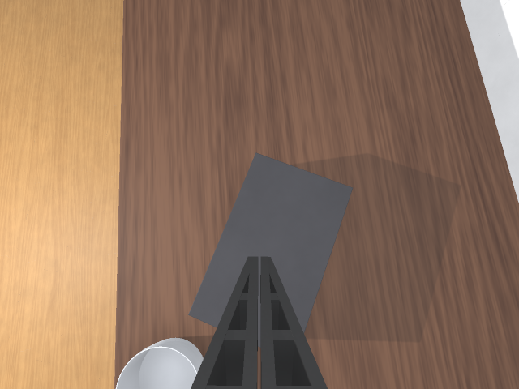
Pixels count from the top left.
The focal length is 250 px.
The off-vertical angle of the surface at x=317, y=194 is 90°.
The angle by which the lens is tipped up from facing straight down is 11°.
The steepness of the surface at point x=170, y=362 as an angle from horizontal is 0°.
